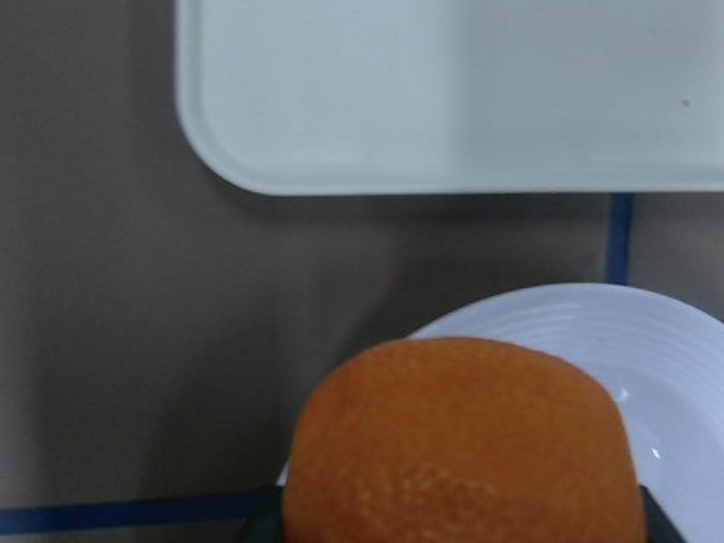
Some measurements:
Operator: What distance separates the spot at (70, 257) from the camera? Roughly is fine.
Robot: The depth is 9 in.
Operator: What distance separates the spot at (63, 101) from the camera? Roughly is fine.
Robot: The depth is 9 in.
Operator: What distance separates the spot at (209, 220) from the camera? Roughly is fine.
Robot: The depth is 9 in.
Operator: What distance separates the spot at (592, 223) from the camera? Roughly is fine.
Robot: The depth is 10 in.
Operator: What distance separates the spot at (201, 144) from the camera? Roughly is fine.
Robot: The depth is 9 in.
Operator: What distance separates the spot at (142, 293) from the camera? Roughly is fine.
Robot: The depth is 9 in.
